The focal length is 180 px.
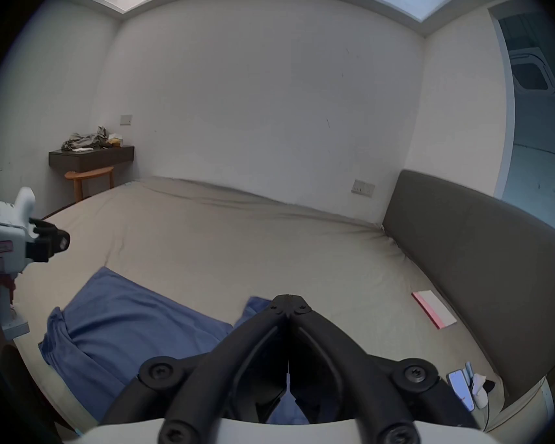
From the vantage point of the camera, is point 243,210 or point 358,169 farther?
point 358,169

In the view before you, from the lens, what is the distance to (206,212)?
94.1 centimetres

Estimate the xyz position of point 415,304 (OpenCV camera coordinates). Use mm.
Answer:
(531, 329, 535)

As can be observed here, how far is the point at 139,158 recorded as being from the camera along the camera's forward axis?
132.7 centimetres

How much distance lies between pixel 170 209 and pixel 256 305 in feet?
2.35

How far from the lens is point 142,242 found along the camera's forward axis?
1.912 feet

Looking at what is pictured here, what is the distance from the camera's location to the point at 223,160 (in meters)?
1.30

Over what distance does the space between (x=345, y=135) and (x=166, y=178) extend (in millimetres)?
1438

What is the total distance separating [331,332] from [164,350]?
407 millimetres

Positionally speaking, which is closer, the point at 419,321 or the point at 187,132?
the point at 419,321

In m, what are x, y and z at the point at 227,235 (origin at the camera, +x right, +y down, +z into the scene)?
(-0.212, 0.060, 0.772)

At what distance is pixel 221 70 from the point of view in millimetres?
1031

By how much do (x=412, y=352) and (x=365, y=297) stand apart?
259mm

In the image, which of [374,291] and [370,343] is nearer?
[370,343]

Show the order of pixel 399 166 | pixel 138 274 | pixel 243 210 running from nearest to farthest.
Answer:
pixel 138 274
pixel 243 210
pixel 399 166

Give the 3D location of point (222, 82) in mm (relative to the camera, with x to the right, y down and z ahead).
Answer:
(-426, -1020, 1072)

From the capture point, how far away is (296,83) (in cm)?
104.9

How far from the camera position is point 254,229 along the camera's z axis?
0.88 metres

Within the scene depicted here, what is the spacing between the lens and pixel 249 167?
1.31m

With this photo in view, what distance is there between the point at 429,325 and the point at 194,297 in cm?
77.3

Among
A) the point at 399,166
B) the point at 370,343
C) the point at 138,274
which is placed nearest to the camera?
the point at 370,343

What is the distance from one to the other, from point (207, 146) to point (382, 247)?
1390 mm

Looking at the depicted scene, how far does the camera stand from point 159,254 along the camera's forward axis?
1.833ft
